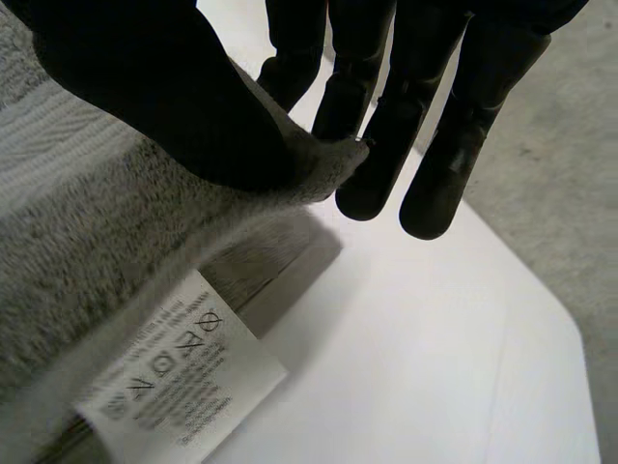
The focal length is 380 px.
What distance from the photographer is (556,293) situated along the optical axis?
0.562m

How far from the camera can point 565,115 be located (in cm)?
49.3

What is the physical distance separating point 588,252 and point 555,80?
23.9 cm

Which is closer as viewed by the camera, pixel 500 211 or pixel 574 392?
pixel 574 392

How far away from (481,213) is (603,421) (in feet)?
1.225

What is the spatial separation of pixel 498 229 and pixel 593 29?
0.904 feet

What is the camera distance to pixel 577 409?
1.271 feet

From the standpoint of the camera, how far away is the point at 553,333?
18.35 inches

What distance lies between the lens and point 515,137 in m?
0.530

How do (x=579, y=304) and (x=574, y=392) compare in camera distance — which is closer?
(x=574, y=392)

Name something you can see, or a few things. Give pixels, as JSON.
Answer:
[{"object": "white care label", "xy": [184, 378]}]

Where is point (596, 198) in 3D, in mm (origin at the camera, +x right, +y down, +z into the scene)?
(388, -40, 503)

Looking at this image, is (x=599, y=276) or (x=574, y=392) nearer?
(x=574, y=392)

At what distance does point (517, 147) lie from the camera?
0.532m

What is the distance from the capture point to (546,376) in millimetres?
386

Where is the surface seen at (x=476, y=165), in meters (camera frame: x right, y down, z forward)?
(0.255, -0.094, 0.566)

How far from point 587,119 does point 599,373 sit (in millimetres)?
375

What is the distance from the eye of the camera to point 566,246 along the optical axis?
1.765 ft
